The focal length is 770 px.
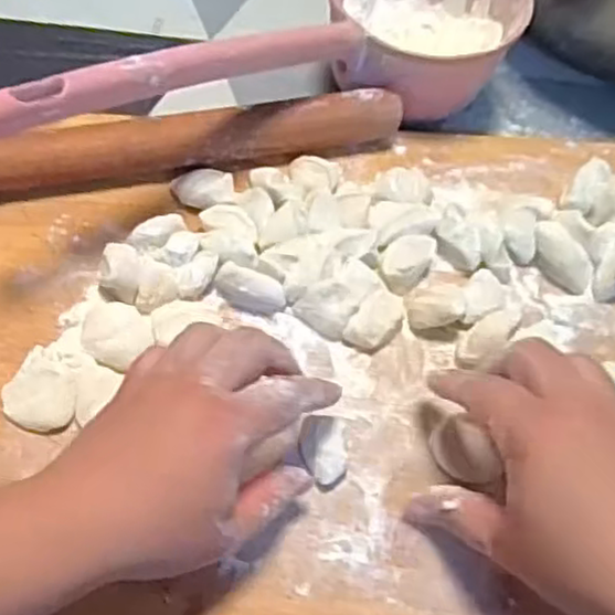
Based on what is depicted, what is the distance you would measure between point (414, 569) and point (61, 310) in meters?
0.223

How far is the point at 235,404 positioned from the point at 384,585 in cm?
12.1

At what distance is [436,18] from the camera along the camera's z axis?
0.576 meters

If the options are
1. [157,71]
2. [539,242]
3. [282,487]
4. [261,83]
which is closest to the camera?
[282,487]

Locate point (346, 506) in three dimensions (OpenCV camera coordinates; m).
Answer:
(0.017, 0.097, 0.383)

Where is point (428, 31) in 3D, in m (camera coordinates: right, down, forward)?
(0.077, -0.189, 0.575)

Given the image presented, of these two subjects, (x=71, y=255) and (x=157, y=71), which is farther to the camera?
(x=71, y=255)

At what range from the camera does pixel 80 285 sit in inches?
16.65

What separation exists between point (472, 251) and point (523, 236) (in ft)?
0.112

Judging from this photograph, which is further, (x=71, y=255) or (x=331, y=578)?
(x=71, y=255)

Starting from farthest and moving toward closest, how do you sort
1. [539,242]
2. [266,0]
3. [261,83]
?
[266,0] → [261,83] → [539,242]

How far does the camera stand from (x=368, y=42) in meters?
0.487

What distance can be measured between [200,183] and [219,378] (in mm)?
169

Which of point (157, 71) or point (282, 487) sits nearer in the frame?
point (282, 487)

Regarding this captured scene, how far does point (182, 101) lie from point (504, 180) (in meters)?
0.212

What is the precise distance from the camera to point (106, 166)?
0.449m

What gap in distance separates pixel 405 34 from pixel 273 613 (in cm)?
40.0

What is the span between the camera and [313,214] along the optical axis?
0.455 metres

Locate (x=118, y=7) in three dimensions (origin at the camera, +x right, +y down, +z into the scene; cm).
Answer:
(-14.3, -22.4, 57.5)

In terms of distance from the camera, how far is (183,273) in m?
0.417

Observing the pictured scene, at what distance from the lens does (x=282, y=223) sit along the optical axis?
1.463 feet

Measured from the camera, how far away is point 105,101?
36.6 cm

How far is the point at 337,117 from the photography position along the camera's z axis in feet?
1.599
